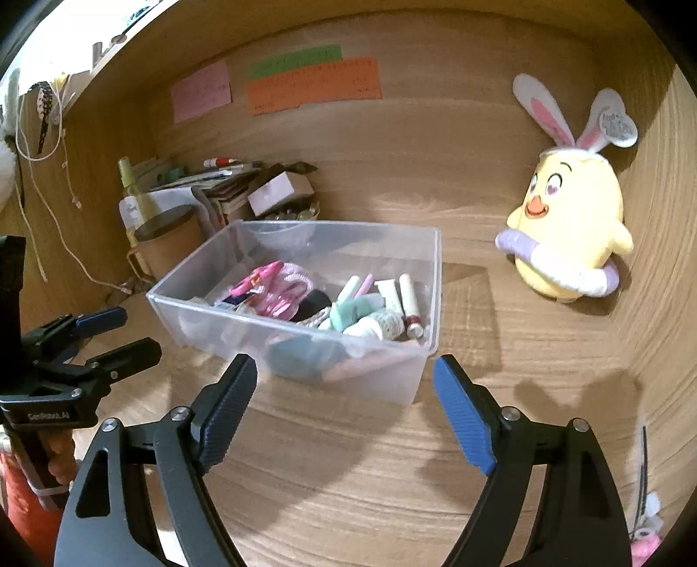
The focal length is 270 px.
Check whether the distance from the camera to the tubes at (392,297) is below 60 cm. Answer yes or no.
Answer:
Yes.
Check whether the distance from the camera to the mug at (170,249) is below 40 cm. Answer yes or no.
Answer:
Yes.
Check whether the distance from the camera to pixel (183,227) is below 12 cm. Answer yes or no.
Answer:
No.
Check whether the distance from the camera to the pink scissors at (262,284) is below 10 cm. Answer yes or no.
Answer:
No.
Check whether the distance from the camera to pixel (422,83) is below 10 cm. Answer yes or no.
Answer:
No.
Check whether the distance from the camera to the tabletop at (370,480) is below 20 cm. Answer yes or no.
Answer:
Yes.
